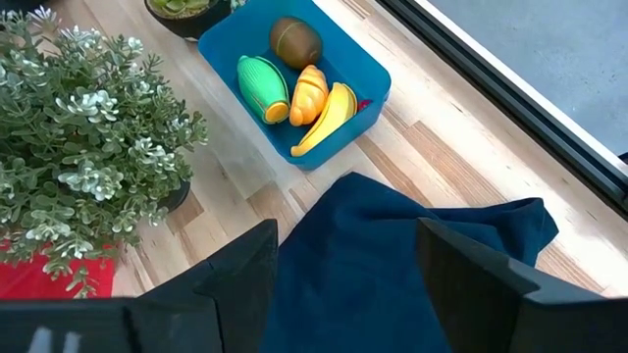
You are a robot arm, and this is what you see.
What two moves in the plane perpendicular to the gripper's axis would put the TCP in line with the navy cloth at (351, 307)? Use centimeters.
It's 1.8cm to the right and 16.2cm down in the gripper's frame.
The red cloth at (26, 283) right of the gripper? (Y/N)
N
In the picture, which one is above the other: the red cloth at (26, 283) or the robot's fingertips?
The robot's fingertips appear above the red cloth at (26, 283) in the picture.
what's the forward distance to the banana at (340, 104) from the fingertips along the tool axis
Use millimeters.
246mm more.
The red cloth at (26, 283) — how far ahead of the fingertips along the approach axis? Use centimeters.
16.4cm ahead.
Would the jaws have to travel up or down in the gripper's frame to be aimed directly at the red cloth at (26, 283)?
For pointing at the red cloth at (26, 283), the required vertical shift in the tool frame is down.
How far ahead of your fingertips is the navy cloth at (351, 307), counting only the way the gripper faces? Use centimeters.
Estimated 13.9cm.
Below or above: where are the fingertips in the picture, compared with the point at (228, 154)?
The fingertips appear below the point at (228, 154) in the picture.
